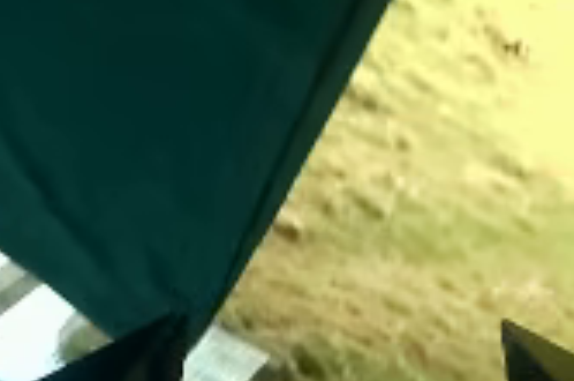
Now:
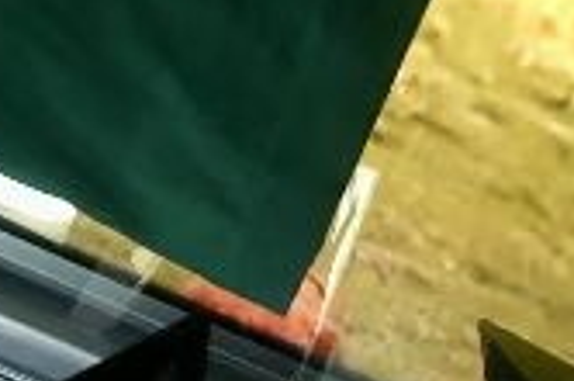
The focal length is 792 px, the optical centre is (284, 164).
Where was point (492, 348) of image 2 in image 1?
on the gripper
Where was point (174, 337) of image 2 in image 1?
on the gripper
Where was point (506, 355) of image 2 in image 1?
on the gripper
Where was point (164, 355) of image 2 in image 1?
on the gripper
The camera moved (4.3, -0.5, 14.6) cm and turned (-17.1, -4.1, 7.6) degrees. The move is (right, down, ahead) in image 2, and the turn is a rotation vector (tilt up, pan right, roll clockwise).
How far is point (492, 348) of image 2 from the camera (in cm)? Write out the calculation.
Same point in image 1: it moves with the camera, so can't triangulate
Estimated depth: about 15.1 cm
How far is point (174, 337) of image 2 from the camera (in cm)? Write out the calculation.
Same point in image 1: it moves with the camera, so can't triangulate
Estimated depth: about 14.9 cm
